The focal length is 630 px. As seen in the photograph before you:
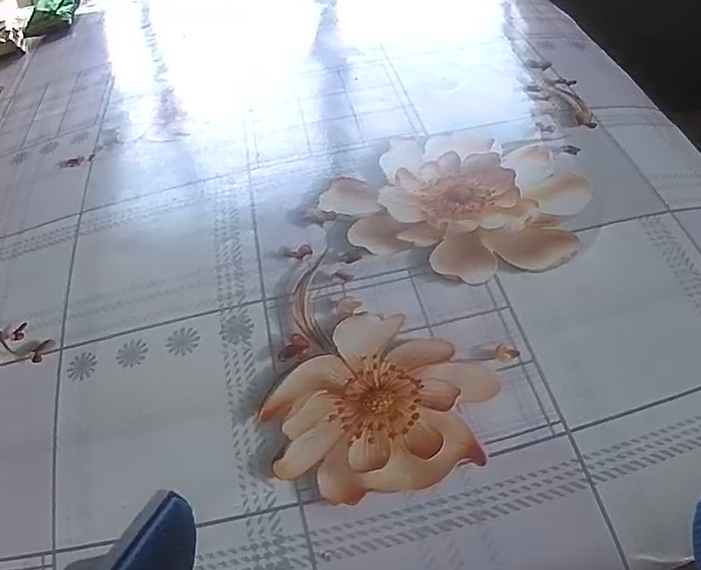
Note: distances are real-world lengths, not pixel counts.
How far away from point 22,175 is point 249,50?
186 mm

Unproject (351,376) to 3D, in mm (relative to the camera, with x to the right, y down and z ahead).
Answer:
(0, 35, 244)

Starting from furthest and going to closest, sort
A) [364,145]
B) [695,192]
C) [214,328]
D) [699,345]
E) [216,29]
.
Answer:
[216,29]
[364,145]
[695,192]
[214,328]
[699,345]

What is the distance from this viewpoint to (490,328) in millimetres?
252

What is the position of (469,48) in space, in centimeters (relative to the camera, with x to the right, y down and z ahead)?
(7.9, -16.7, 41.1)

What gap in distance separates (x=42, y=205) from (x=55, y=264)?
0.060m

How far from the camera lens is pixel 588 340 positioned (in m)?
0.241

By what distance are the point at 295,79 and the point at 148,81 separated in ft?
0.381

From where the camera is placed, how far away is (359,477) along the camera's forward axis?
0.703 ft

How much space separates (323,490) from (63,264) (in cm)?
19.1

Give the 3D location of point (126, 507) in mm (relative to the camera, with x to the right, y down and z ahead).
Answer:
(-86, 81, 214)

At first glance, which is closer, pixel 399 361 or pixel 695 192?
pixel 399 361

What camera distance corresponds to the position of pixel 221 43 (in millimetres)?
457

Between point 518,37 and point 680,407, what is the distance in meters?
0.308

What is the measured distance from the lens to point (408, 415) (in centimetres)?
23.0

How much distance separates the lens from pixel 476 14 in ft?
1.476

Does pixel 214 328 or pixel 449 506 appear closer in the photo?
pixel 449 506

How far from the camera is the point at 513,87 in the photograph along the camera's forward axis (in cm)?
37.2

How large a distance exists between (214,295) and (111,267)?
2.52 inches

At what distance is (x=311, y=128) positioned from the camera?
0.360m

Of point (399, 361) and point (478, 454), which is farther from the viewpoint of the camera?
point (399, 361)

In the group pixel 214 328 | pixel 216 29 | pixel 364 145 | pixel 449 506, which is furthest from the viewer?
pixel 216 29

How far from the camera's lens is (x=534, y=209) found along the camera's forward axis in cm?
29.5
